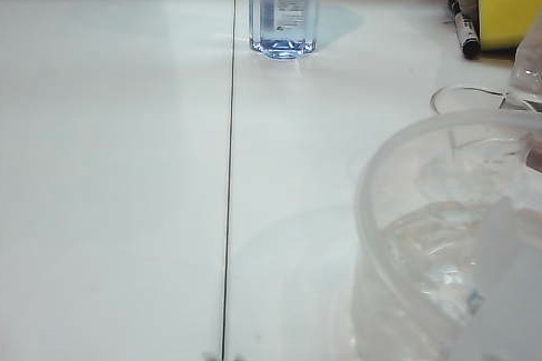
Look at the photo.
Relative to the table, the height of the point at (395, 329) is 1.6 centimeters.
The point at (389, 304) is 1.7 centimeters above the table.
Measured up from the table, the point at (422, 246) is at 2.0 centimeters.
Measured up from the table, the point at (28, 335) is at 0.0 centimeters.
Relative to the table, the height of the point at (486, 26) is 2.7 centimeters.
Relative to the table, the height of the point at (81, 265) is 0.0 centimeters.
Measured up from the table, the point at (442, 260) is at 1.9 centimeters.
